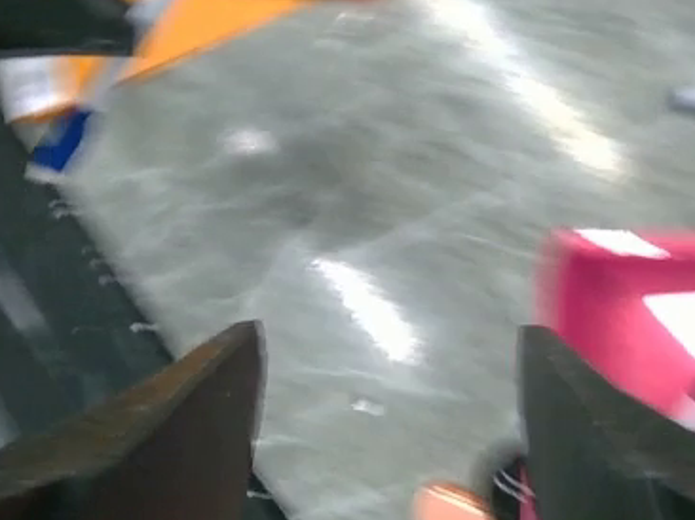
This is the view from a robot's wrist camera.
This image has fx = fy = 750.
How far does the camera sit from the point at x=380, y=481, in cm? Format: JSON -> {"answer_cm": 39.2}
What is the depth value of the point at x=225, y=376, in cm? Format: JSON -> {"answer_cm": 12.3}
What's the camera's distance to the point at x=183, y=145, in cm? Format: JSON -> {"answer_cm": 46.4}
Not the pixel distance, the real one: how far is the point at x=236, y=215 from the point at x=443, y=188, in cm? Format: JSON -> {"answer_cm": 12.6}
